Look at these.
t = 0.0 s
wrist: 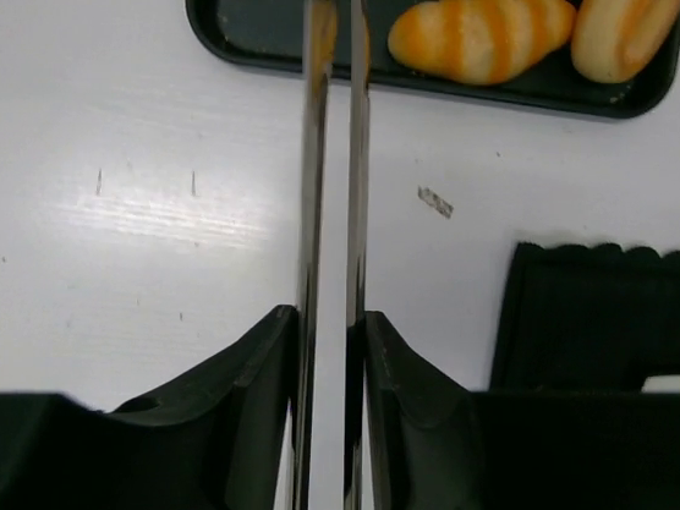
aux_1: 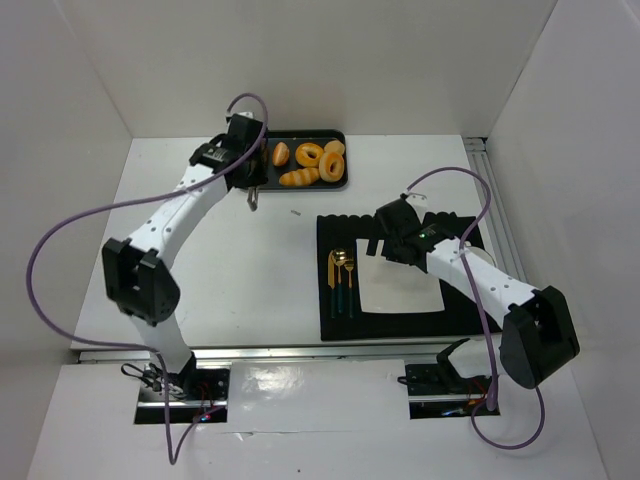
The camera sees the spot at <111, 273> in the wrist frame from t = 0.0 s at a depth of 34.1 cm.
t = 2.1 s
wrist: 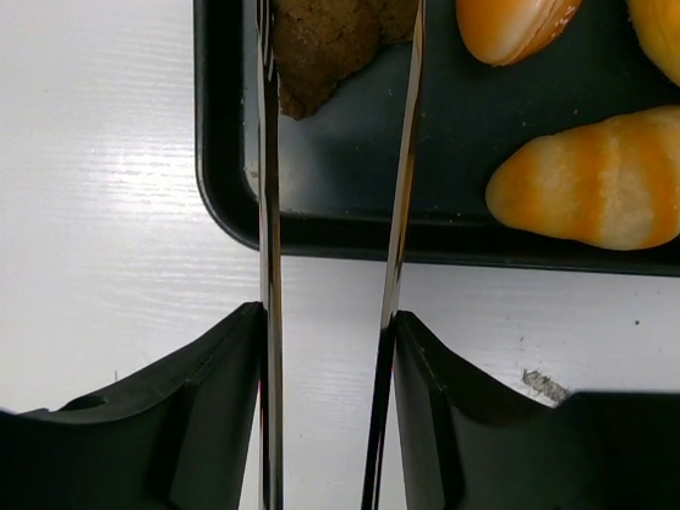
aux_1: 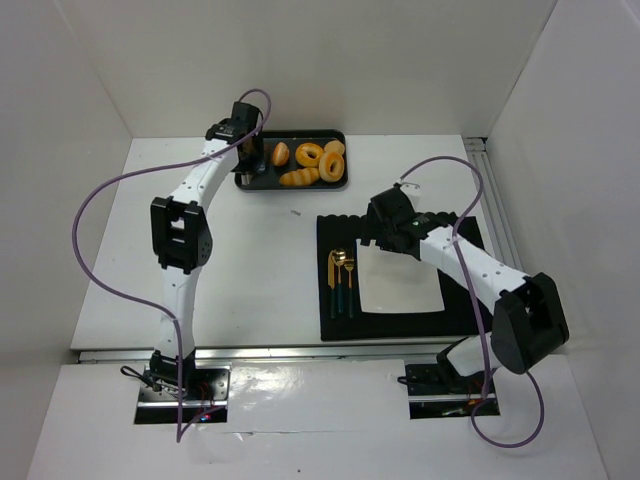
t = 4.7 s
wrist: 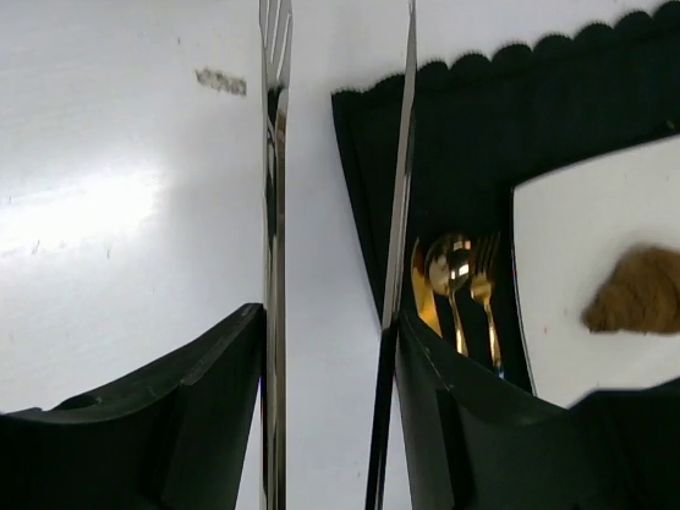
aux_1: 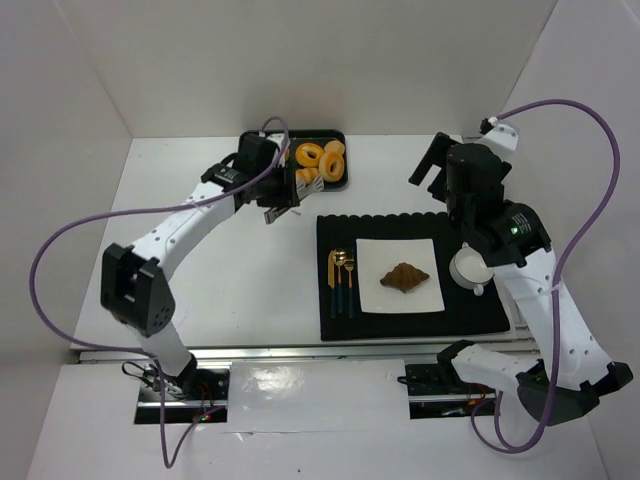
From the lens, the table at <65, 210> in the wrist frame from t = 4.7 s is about 28.2 cm away.
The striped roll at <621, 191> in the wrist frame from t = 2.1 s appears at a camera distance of 20.2 cm.
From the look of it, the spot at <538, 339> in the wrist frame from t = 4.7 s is 37.3 cm from the camera.
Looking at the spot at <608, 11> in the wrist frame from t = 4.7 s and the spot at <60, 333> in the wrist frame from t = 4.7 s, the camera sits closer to the spot at <60, 333> in the wrist frame from t = 4.7 s.
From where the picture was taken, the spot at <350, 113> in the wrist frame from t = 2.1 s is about 23.3 cm away.
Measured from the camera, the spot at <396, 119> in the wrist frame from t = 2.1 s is 23.3 cm away.
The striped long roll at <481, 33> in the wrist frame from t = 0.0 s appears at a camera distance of 31.1 cm.
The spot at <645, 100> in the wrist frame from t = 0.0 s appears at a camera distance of 34.3 cm.
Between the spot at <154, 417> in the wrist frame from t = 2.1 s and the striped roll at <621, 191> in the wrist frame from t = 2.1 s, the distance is 20.3 cm.
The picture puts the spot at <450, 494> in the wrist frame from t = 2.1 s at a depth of 7.0 cm.
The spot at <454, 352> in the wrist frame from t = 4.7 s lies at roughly 10.2 cm from the camera.
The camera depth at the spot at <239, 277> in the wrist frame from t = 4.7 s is 31.5 cm.
